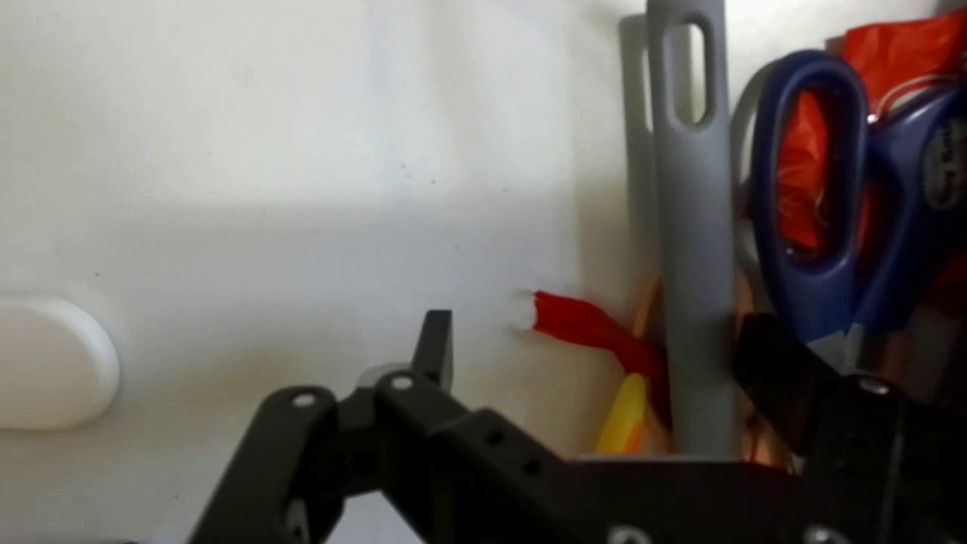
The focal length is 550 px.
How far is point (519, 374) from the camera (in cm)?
18.3
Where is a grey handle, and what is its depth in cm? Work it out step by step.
Location: (693, 178)
Edges: (659, 230), (733, 227)
Apparent size = √((733 - 659)² + (230 - 227)²) = 74 px
True size ≈ 2.0 cm
Distance = focal length · true size / apparent size = 550 · 2.0 / 74 = 14.9 cm
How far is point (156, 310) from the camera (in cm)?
18.4
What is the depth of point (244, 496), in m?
0.085
